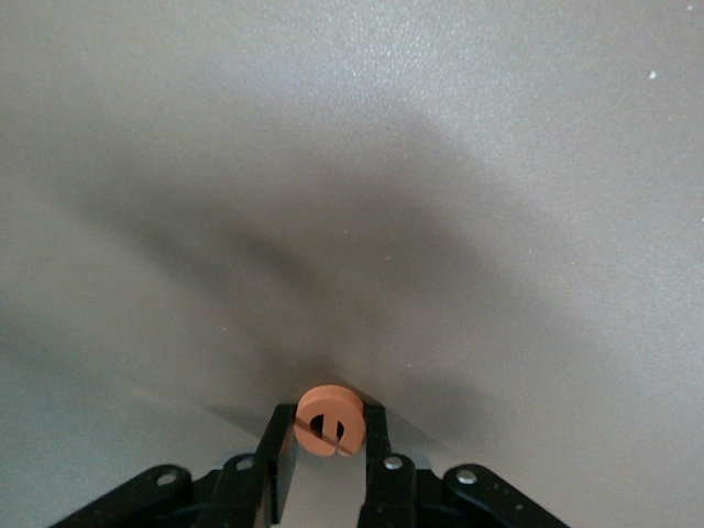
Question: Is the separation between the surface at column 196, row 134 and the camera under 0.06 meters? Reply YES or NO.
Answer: NO.

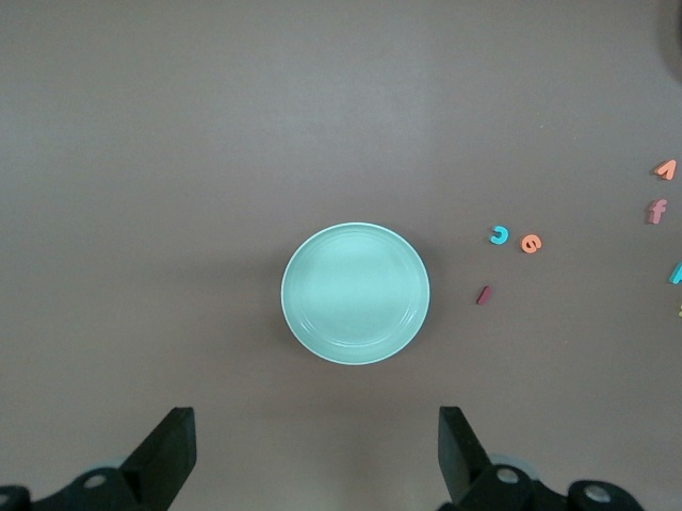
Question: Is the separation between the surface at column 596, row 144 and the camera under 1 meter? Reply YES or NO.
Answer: YES.

